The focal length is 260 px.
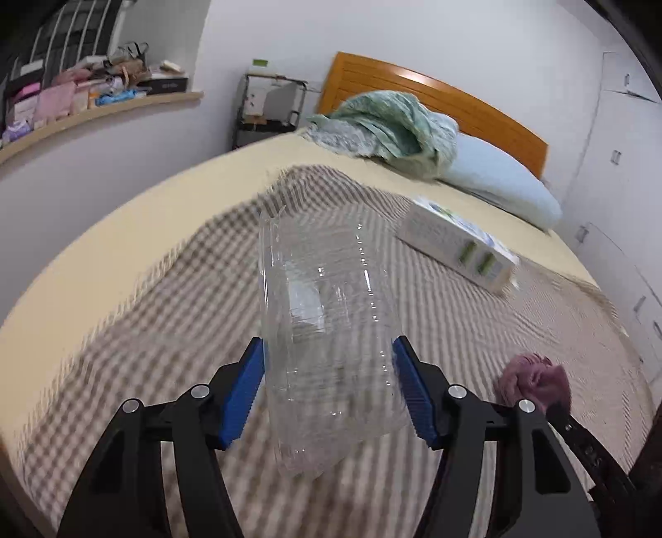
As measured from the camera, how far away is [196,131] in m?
1.084

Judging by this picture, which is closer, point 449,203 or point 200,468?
point 200,468

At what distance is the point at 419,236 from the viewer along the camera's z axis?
366mm

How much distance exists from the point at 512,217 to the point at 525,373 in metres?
1.116

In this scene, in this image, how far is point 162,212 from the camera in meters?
0.314

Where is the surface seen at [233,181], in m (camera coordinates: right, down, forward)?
(-0.181, -0.185, 0.444)

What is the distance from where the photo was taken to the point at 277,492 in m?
0.114

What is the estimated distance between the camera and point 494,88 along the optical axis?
1.116 metres

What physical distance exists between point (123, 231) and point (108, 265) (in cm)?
7.2

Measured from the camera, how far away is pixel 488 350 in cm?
25.3

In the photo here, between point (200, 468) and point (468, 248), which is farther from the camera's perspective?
point (468, 248)

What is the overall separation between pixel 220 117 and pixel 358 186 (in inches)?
50.73

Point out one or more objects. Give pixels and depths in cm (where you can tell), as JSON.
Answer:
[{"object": "checked bedspread", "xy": [165, 331], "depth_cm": 17.7}, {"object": "cluttered shelf", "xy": [83, 103]}, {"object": "black bedside rack", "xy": [269, 108], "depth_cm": 135.5}, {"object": "clear plastic container", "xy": [326, 326]}]

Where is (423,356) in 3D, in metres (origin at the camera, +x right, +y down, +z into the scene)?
(0.092, 0.075, 0.228)

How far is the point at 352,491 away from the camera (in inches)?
4.86

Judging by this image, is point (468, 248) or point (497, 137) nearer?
point (468, 248)

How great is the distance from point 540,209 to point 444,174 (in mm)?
595

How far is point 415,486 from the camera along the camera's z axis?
0.129 meters
